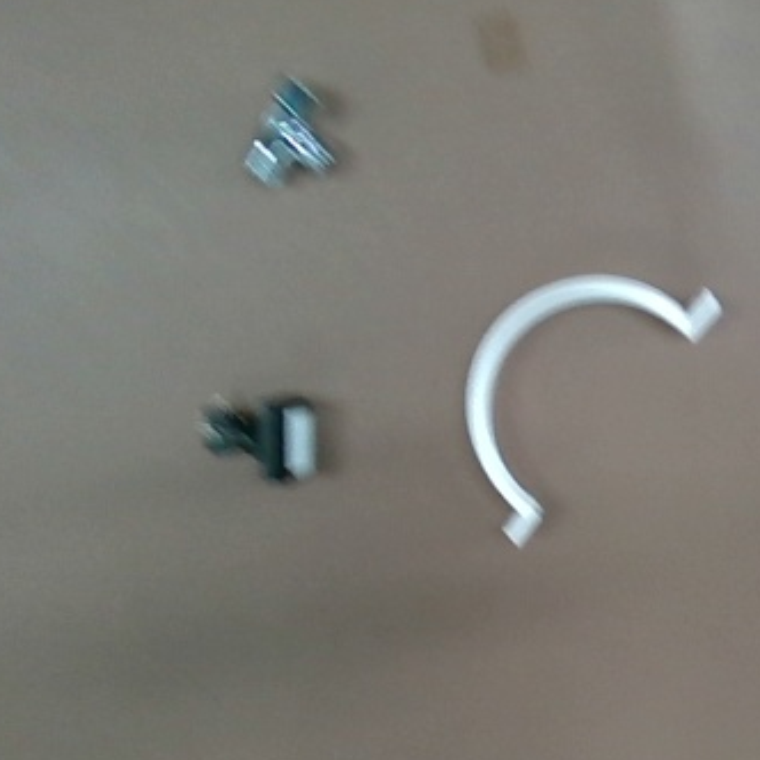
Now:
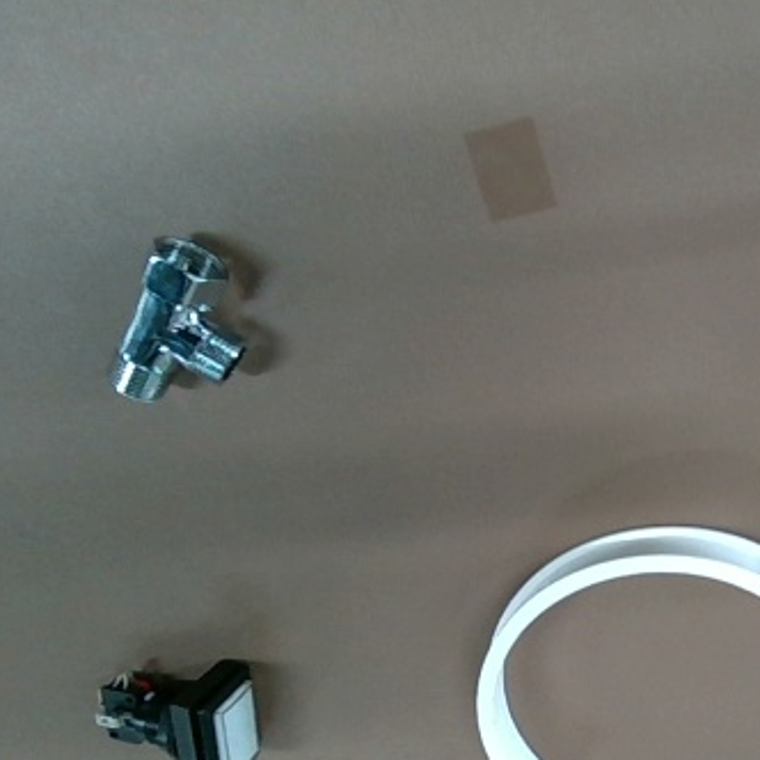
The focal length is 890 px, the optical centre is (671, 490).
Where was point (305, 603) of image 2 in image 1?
[351, 342]
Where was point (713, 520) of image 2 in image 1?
[624, 270]
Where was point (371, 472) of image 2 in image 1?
[403, 240]
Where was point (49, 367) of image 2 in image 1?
[199, 168]
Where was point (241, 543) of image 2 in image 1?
[311, 296]
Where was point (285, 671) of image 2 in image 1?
[332, 400]
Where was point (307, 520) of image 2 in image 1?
[358, 277]
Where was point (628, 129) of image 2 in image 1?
[564, 12]
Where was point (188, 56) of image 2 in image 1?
out of view
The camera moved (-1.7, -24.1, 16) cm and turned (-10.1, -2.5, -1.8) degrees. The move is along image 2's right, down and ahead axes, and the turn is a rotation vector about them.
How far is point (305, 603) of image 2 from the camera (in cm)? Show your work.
Same point in image 1: (351, 342)
Lens distortion: small
Corrected for the turn = (351, 342) rotated by (10.1, 2.5, 1.8) degrees = (388, 168)
Shift in y = 168 − 603 = -435 px
Pixels from centre = 168 − 490 = -322 px
Depth = (focal length × move down − pixels from centre × move ahead) / shift = (890 × (-24.1) − (-322) × 16) / (-435) = (-21449 − (-5152)) / (-435) = -16297 / (-435) = 37.5 cm
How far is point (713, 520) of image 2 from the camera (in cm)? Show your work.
Same point in image 1: (624, 270)
Lens distortion: small
Corrected for the turn = (624, 270) rotated by (10.1, 2.5, 1.8) degrees = (671, 94)
Shift in y = 94 − 520 = -426 px
Pixels from centre = 94 − 490 = -396 px
Depth = (focal length × move down − pixels from centre × move ahead) / shift = (890 × (-24.1) − (-396) × 16) / (-426) = (-21449 − (-6336)) / (-426) = -15113 / (-426) = 35.5 cm
